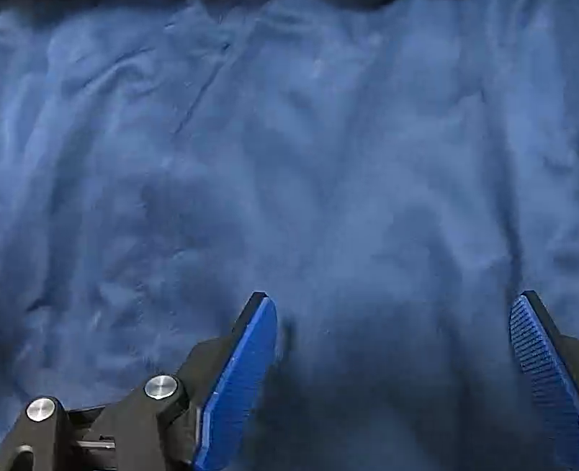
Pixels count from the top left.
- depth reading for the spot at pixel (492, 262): 127 mm
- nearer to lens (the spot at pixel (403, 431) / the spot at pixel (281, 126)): the spot at pixel (403, 431)
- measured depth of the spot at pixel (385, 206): 148 mm
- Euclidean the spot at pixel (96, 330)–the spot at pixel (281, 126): 117 mm
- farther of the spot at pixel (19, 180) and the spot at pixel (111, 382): the spot at pixel (19, 180)
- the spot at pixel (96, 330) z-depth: 175 mm
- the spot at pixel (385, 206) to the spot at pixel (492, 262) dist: 41 mm
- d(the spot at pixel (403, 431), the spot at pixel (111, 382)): 118 mm
